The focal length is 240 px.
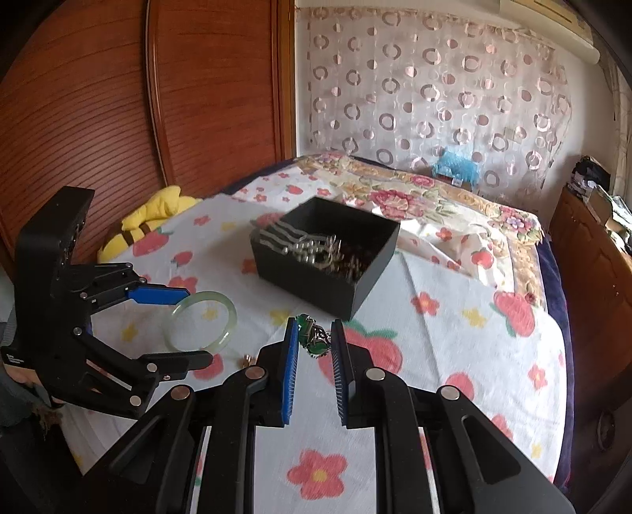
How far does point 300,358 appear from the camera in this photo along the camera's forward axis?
21.5cm

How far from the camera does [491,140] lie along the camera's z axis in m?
1.32

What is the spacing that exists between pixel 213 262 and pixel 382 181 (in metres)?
1.12

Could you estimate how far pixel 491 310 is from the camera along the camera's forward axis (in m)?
0.24

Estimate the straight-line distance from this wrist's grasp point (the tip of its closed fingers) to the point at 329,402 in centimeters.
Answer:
9.5

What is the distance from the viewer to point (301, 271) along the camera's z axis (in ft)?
0.78

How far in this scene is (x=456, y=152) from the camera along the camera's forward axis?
156.5 centimetres

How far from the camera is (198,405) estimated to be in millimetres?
65

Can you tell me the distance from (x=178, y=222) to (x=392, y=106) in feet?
6.26

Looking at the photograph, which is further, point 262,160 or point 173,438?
point 262,160

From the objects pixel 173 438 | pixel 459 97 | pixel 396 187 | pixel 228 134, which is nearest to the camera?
pixel 173 438

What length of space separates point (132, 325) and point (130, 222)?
17.61 inches

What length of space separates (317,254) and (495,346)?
0.24 meters

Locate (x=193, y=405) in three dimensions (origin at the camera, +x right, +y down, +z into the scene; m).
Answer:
(-0.039, 0.045, 0.062)

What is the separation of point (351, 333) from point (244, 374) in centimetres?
17.2

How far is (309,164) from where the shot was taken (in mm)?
1244

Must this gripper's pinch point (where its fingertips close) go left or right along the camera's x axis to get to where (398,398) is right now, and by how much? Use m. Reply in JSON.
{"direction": "right", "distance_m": 0.025}

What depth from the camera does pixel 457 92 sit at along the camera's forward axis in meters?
1.25

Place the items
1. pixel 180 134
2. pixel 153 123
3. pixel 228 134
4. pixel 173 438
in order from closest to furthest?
pixel 173 438 < pixel 153 123 < pixel 180 134 < pixel 228 134

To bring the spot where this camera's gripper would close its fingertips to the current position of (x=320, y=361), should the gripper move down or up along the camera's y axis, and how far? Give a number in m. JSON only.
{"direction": "down", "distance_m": 0.051}

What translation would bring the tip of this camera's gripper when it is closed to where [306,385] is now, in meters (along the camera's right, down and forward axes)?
(-0.009, 0.067, 0.065)

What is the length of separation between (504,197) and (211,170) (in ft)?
6.77

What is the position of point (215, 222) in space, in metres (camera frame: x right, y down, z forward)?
(-0.175, -0.077, 0.397)

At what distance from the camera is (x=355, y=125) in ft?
6.06

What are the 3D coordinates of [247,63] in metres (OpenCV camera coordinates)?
(-0.322, -0.963, 0.824)

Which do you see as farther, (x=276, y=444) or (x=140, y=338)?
(x=140, y=338)

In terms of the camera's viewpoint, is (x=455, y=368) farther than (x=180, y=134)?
No
